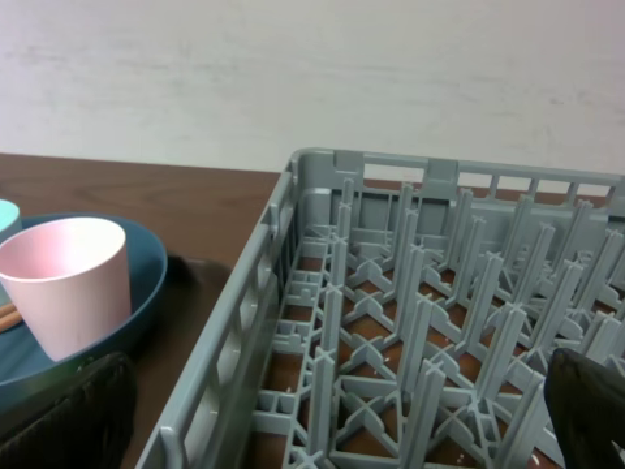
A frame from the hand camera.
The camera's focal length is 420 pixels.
1. does the point at column 623, row 352 exceed 10 cm in distance from the camera
Answer yes or no.
yes
2. How far away from the viewer does the point at column 389, row 341 sit? Report lengths in centimetres. Number only.
31.8
3. Could you check if the point at column 67, row 369 is closer to the camera than 10 cm? Answer yes or no.
no
4. For the point at column 26, row 137 and the point at column 623, row 356, which is farther from the camera?
point at column 26, row 137
5. From the camera, how far is the point at column 525, row 25? Report lengths in centimetres. Number only.
48.7
6. What's the distance from my viewpoint to the point at column 176, row 244? Report lengths in centimetres. Number only.
44.6
